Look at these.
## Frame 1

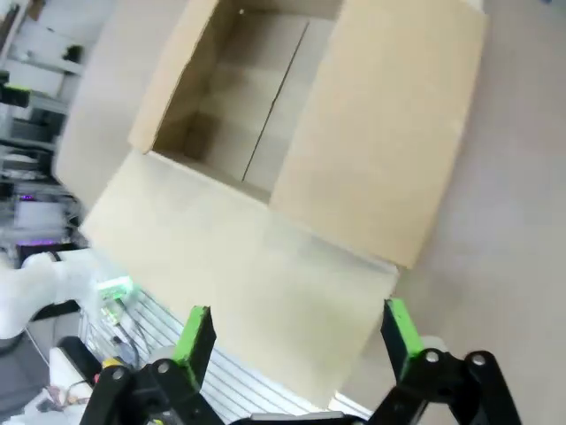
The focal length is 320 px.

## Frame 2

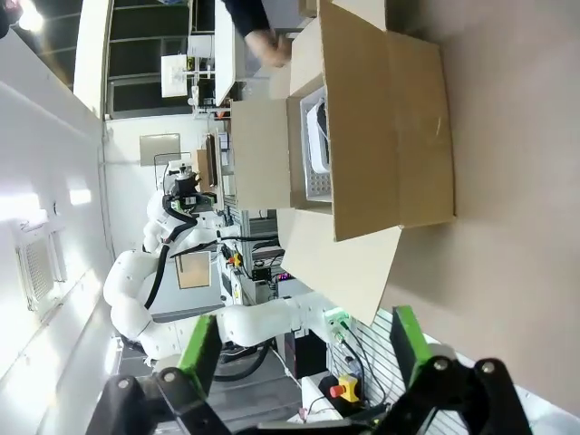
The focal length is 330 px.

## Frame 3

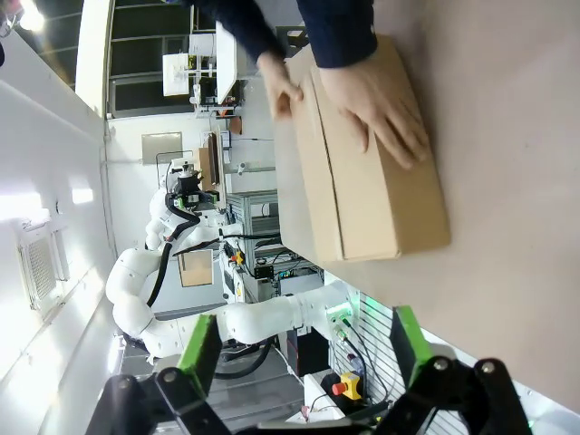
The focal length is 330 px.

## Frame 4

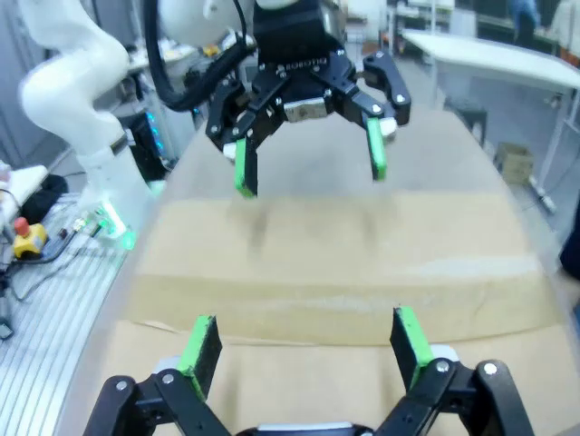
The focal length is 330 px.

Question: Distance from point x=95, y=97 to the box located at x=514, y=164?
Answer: 2.125 m.

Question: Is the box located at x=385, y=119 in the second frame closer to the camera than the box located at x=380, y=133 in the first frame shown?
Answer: No.

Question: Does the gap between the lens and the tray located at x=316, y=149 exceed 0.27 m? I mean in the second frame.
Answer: Yes.

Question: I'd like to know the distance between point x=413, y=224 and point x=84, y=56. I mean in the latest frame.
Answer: 0.583 m.

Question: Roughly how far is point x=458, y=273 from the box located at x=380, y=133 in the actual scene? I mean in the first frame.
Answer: 0.191 m.

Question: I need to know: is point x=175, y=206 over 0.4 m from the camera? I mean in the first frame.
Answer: No.

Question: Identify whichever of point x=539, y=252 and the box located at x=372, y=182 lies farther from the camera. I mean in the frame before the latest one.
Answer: The box located at x=372, y=182.

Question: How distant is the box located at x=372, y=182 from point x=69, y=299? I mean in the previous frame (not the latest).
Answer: 3.518 m.

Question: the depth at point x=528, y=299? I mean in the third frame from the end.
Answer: 0.310 m.

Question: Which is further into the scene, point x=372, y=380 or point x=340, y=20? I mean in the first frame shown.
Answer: Point x=372, y=380.

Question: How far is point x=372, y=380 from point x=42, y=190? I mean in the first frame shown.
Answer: 2.159 m.

